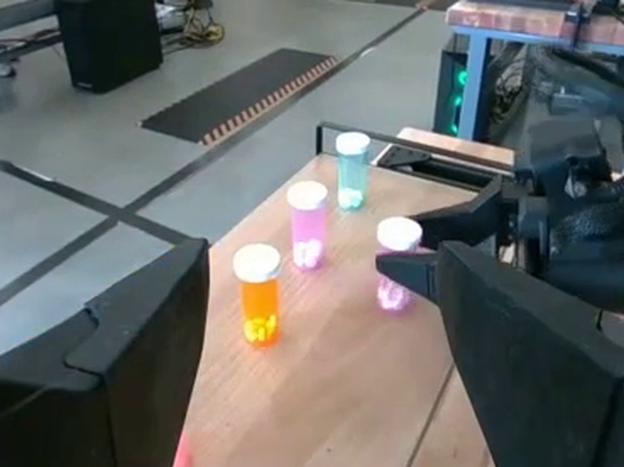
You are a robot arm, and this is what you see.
Along the approach vector, what's the offset from the TCP to the pink bottle at (308, 193) in millimeters? 252 mm
Could you estimate how far the orange bottle at (256, 263) is from the fingertips of the gripper in millimeters? 209 mm
